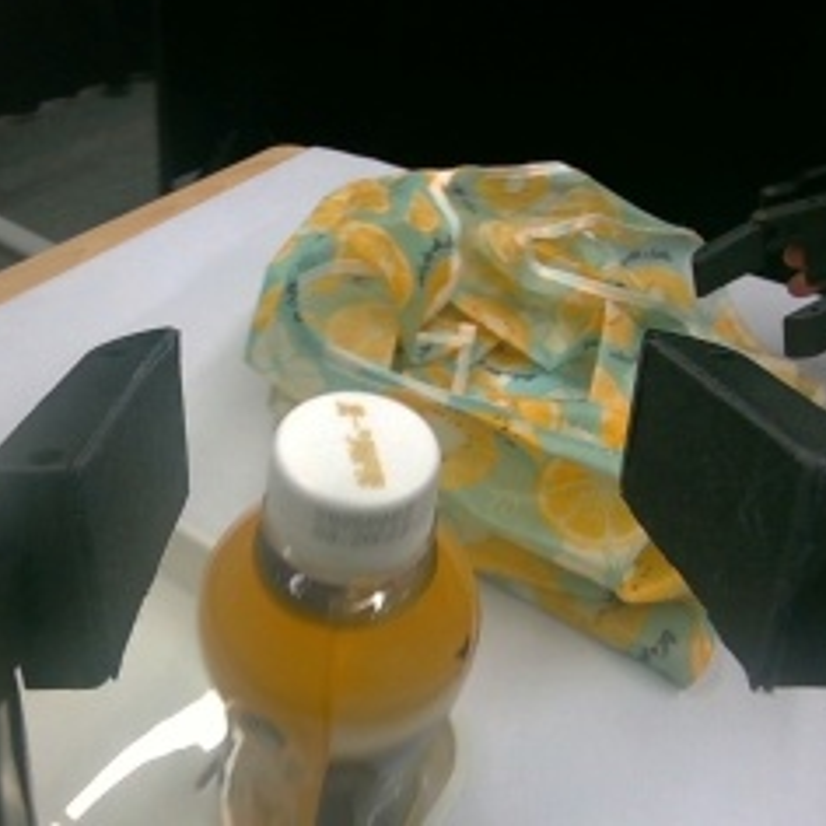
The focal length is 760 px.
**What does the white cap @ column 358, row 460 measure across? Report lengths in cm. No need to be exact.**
3 cm

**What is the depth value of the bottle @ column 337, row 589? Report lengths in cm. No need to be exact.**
13 cm

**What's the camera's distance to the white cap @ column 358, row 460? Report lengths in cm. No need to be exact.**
13 cm

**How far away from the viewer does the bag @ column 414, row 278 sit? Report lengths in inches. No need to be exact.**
14 in

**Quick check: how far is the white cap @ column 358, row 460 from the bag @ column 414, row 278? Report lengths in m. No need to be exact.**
0.23 m

